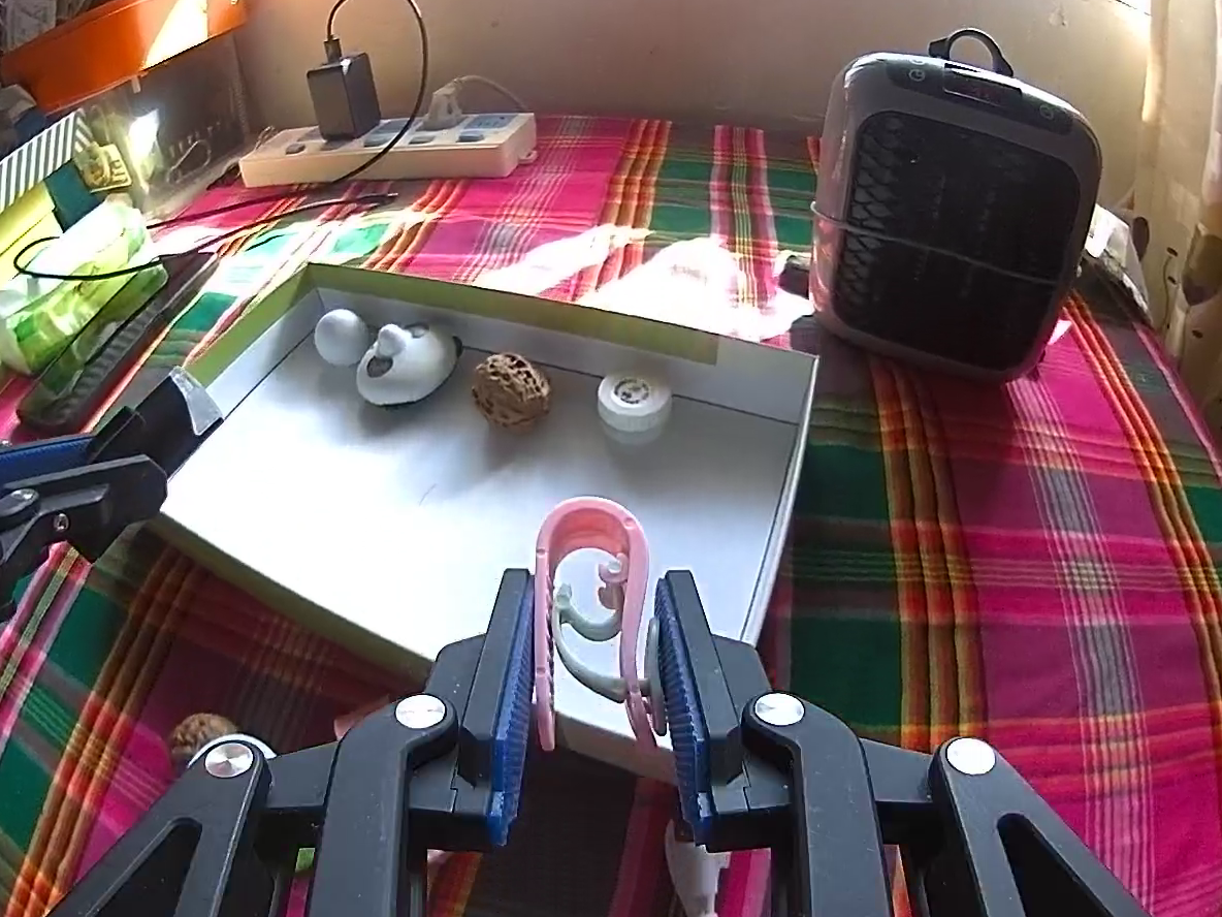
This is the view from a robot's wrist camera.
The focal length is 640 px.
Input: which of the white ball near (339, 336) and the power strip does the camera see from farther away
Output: The power strip.
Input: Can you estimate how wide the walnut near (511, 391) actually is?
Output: 30 mm.
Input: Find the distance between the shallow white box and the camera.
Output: 216 mm.
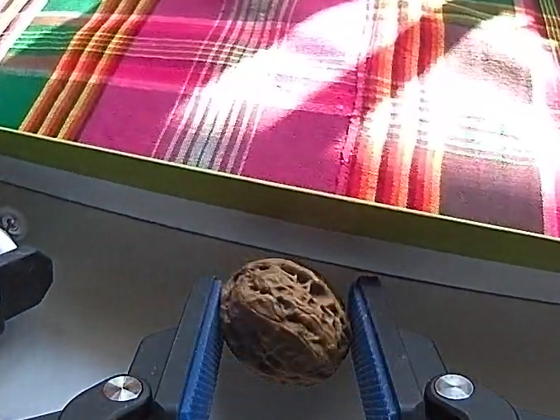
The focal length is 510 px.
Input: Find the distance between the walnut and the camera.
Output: 101 mm.
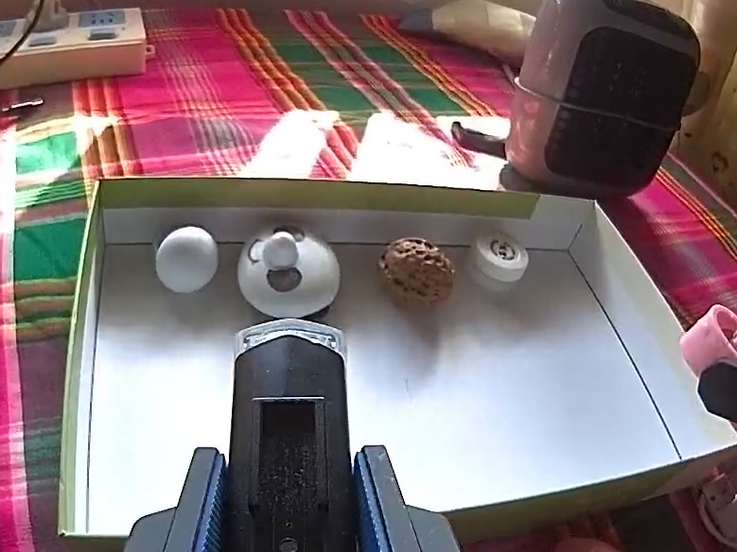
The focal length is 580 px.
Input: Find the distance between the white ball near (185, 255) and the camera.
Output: 220 mm.
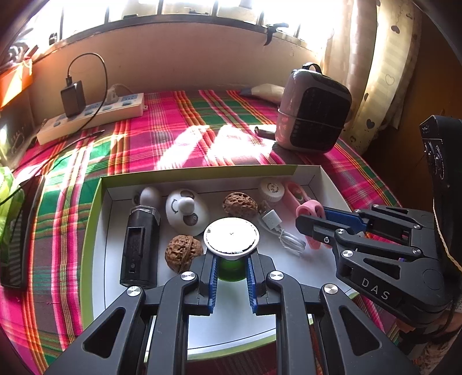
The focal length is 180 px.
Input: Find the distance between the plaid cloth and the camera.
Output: 268 mm.
